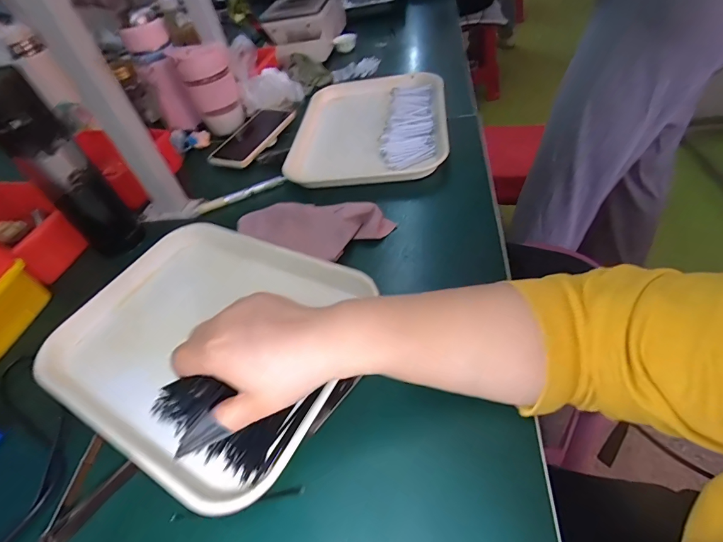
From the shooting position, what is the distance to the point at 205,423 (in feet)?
0.792

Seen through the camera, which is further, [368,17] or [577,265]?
[368,17]

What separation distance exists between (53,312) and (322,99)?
1.644ft

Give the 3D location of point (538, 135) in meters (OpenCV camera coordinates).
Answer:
(0.539, -0.414, 1.160)

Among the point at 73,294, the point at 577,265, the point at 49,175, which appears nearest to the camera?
the point at 49,175

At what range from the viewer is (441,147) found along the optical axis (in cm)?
52.2

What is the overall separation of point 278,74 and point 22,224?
482mm

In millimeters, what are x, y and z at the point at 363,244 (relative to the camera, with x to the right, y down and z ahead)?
(3, -31, 439)

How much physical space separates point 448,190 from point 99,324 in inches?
17.16

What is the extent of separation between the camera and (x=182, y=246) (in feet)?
1.513

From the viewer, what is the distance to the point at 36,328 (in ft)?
1.404

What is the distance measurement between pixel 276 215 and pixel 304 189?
8.3 centimetres

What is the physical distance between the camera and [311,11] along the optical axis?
822mm

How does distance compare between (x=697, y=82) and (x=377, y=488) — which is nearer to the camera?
(x=377, y=488)

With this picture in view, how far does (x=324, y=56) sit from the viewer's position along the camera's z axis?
2.860 feet

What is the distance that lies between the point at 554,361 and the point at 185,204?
1.657 feet

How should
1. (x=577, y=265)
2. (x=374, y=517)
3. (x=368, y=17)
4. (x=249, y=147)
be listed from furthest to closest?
(x=368, y=17), (x=249, y=147), (x=577, y=265), (x=374, y=517)

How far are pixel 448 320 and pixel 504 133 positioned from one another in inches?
42.24

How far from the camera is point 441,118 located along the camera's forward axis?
22.20 inches

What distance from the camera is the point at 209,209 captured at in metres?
0.530

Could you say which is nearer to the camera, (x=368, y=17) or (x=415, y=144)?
(x=415, y=144)

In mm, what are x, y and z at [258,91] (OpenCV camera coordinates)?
(-181, -315, 667)

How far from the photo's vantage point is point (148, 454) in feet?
0.959
